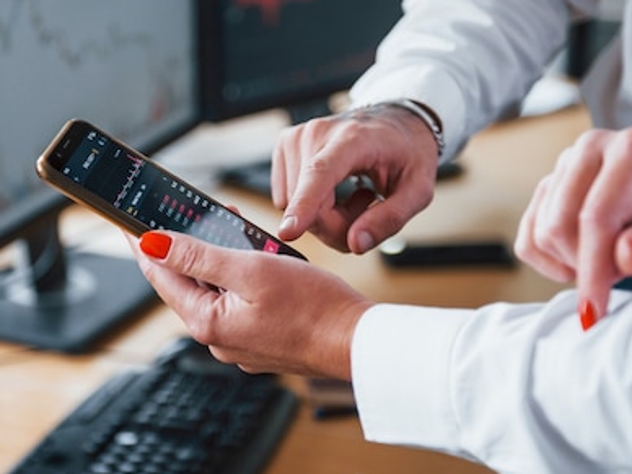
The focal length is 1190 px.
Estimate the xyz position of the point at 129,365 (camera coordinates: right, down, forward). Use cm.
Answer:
(-20, 14, 126)

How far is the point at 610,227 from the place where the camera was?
0.68m

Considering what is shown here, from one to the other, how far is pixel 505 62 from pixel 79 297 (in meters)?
0.55

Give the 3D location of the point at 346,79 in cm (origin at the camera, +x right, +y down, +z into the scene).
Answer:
(4, -23, 172)

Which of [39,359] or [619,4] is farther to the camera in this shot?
[619,4]

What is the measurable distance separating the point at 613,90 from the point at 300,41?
17.8 inches

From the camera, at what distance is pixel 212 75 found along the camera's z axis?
1.55m

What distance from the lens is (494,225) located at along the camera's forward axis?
161cm

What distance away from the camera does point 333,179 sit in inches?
37.7

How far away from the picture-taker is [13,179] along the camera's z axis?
123 centimetres

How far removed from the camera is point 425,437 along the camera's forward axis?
31.5 inches

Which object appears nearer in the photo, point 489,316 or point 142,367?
point 489,316

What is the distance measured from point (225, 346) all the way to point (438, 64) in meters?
0.43

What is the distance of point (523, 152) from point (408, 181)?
89cm

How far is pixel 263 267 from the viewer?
0.82 m

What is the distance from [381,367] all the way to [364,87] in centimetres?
45

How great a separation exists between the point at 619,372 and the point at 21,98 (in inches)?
29.4

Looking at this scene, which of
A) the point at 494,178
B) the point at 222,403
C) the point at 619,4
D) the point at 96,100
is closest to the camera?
the point at 222,403

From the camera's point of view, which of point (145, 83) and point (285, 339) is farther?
point (145, 83)

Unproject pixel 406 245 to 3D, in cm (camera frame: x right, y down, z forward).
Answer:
(11, 1, 151)

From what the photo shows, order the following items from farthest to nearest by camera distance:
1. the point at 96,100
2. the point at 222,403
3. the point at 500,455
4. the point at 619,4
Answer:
the point at 619,4 > the point at 96,100 > the point at 222,403 > the point at 500,455

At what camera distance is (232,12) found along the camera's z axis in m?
1.53

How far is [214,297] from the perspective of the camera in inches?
33.7
